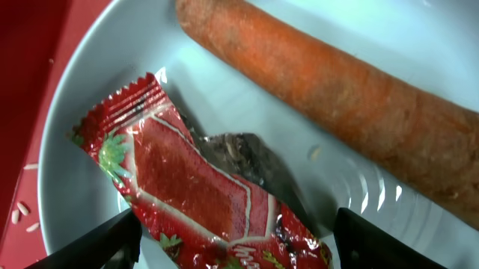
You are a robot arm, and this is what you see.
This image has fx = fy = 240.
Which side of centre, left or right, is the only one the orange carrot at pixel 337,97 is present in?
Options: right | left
right
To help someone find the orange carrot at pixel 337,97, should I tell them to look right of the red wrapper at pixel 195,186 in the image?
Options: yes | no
yes
